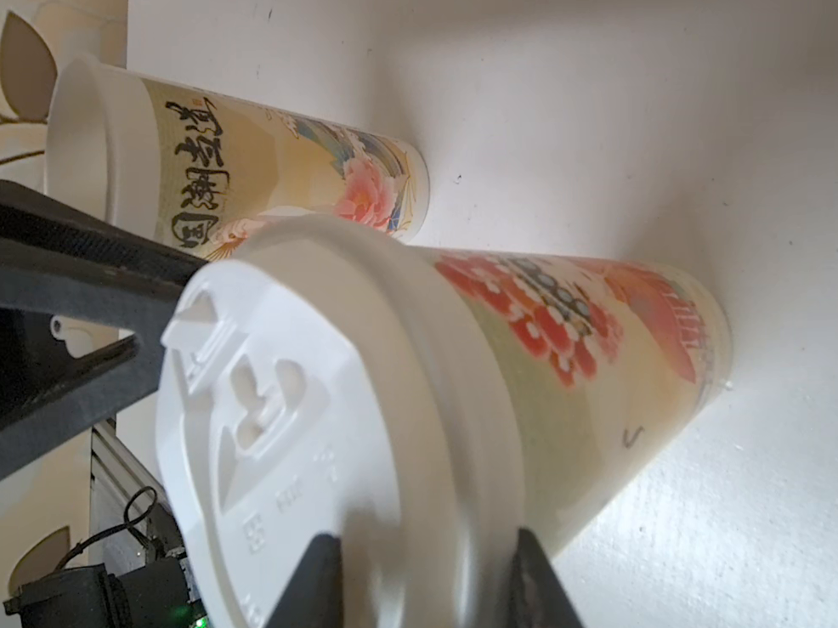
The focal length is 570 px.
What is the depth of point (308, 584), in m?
0.081
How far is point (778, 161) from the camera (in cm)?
20.3
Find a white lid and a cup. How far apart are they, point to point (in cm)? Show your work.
White lid: at (334, 409), depth ≈ 9.2 cm
Cup: at (187, 164), depth ≈ 21.7 cm
Offset in the image plane ≈ 9.0 cm
Depth offset = 21.7 - 9.2 = 12.5 cm
Distance = √(offset in the image plane² + depth offset²) = √(9.0² + 12.5²) = 15.4 cm
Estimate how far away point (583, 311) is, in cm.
13.6
